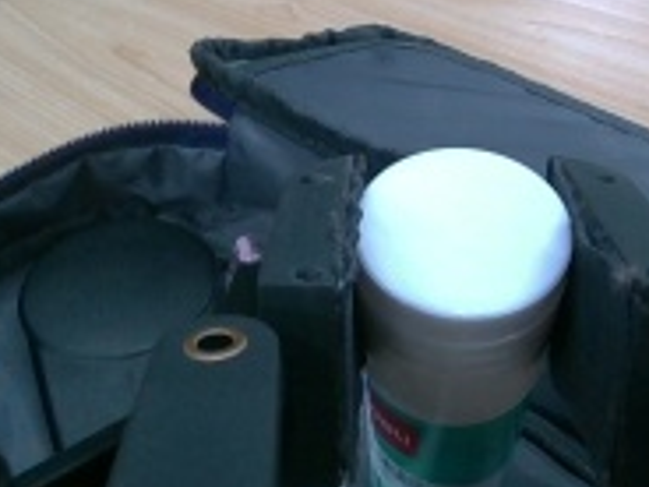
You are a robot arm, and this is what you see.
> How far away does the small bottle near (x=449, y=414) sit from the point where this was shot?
~9.2 cm
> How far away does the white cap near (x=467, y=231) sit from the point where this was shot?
~8.8 cm
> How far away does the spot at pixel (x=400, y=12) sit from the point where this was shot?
~31.6 cm
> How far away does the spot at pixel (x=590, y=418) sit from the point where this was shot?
~8.2 cm
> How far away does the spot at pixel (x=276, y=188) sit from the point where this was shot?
~21.0 cm
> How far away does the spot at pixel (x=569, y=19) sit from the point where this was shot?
~29.9 cm
